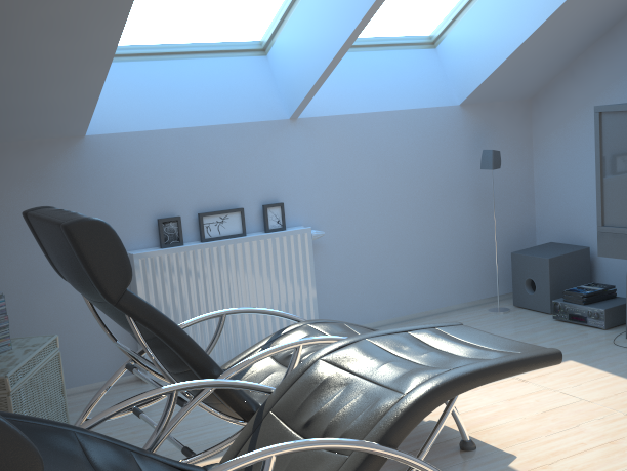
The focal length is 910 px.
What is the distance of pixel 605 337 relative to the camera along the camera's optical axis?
5.67 meters

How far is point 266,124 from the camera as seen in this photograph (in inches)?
231

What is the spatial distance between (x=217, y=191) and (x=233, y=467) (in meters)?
3.49

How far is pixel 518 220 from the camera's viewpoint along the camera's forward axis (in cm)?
696

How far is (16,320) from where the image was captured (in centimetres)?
524

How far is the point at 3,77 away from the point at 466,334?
8.63ft

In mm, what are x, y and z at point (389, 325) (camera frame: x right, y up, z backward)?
(544, -642, -6433)

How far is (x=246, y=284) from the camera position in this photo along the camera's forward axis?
5765mm

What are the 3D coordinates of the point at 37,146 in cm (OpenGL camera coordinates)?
(-156, 50, -521)

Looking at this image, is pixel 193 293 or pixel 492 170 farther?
pixel 492 170

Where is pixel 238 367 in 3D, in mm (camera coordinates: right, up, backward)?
(-287, -505, -3466)

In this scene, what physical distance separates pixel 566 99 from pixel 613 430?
124 inches

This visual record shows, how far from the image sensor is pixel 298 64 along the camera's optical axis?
5737 mm

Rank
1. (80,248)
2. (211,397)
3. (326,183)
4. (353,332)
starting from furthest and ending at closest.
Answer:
1. (326,183)
2. (353,332)
3. (211,397)
4. (80,248)

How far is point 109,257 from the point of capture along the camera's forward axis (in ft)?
10.6

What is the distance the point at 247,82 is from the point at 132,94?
0.78 metres

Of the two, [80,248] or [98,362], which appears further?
[98,362]

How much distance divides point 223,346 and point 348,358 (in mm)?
2617

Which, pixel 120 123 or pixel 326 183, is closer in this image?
pixel 120 123

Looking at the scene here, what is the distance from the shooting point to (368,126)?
6242mm

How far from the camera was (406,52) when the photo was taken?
6.62 meters

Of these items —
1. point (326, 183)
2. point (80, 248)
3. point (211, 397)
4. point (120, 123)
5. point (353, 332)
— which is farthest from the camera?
point (326, 183)

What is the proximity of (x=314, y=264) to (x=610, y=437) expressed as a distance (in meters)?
2.47
